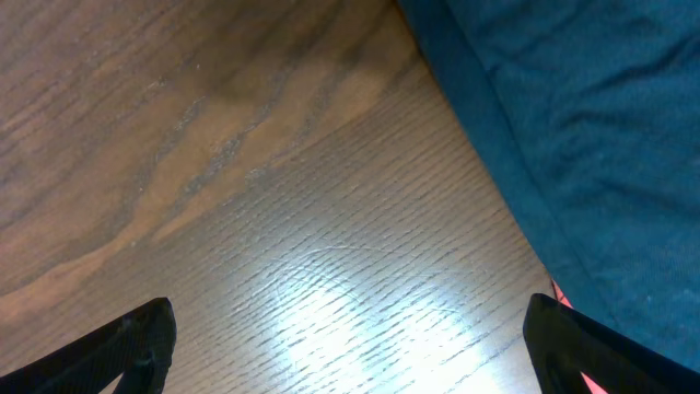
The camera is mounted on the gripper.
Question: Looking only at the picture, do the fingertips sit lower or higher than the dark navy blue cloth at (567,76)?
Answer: Lower

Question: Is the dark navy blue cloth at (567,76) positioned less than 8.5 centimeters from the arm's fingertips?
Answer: No

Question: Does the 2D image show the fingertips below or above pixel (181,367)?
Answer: Above

